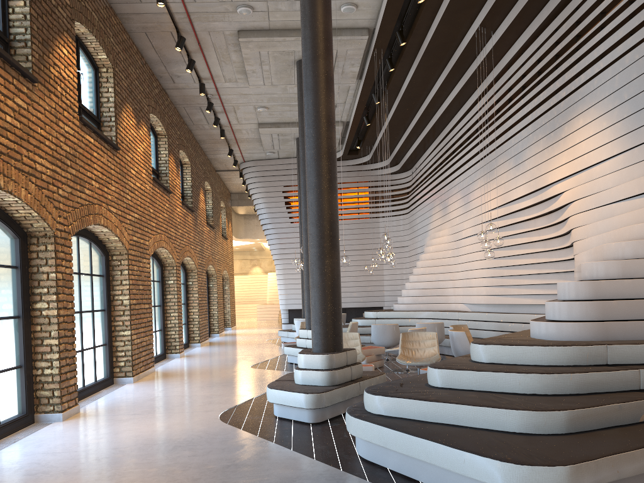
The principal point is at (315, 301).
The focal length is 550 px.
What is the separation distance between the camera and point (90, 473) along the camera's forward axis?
4.51m

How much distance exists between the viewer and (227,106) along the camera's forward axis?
543 inches

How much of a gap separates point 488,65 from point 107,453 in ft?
29.5

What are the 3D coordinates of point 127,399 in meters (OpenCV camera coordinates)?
(-2.65, 1.39, 7.84)

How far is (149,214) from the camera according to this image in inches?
429

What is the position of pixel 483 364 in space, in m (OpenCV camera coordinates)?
(1.47, 0.55, 4.85)

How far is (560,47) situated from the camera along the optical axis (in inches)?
304

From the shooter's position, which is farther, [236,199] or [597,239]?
[236,199]

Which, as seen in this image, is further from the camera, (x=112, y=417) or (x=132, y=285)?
(x=132, y=285)

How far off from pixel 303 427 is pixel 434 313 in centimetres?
764

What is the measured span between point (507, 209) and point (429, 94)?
13.1ft

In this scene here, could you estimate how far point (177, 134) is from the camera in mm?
13840

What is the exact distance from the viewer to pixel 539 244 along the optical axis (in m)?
9.26

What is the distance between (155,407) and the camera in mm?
7218

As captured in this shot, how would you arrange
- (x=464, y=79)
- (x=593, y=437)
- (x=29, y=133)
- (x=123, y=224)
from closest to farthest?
1. (x=593, y=437)
2. (x=29, y=133)
3. (x=123, y=224)
4. (x=464, y=79)

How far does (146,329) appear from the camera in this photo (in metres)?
10.4

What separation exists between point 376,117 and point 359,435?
11.6 m

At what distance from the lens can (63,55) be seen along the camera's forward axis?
22.8ft

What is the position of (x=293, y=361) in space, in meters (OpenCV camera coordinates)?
(-0.45, 1.23, 11.28)

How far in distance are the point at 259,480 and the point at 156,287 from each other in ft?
30.3

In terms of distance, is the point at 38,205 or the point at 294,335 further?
the point at 294,335

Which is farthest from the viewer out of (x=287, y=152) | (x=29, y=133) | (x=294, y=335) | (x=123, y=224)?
(x=287, y=152)

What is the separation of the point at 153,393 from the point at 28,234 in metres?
2.95
